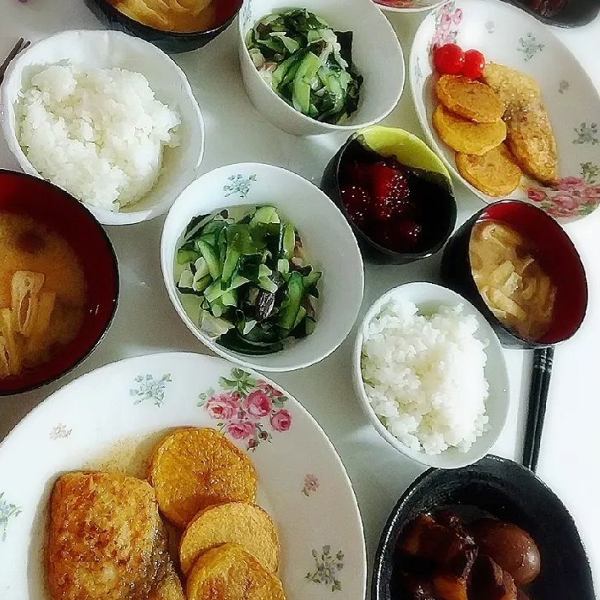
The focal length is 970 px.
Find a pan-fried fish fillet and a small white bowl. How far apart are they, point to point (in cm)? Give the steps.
Pan-fried fish fillet: pixel (116, 580), depth ≈ 50.3 cm
Small white bowl: pixel (317, 250), depth ≈ 62.3 cm
Offset in the image plane ≈ 20.7 cm
Depth offset = 62.3 − 50.3 = 12.0 cm
Distance = √(offset in the image plane² + depth offset²) = √(20.7² + 12.0²) = 23.9 cm
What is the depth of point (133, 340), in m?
0.578
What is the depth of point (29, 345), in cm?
52.1
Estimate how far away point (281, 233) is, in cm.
61.2
